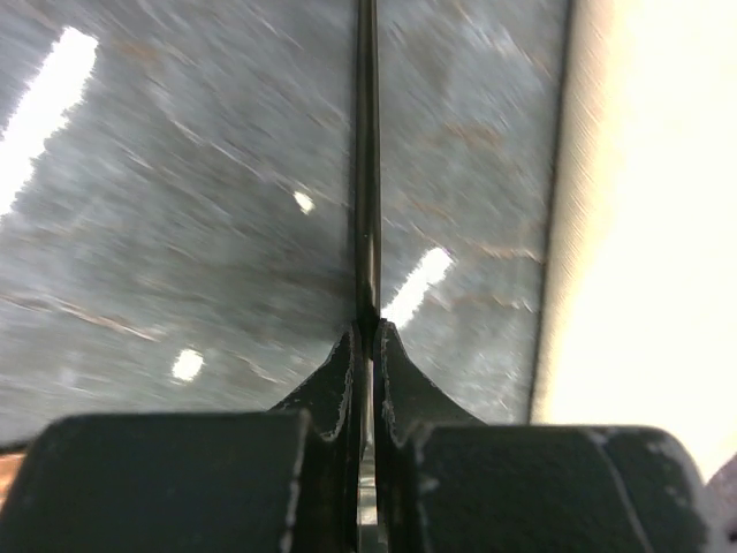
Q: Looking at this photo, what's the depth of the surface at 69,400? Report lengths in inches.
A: 4.9 in
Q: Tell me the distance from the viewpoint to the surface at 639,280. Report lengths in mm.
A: 195 mm
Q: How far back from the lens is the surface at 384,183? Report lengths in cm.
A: 13.3 cm
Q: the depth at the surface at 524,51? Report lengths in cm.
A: 13.1 cm
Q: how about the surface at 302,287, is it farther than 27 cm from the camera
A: Nope
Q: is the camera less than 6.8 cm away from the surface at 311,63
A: Nope
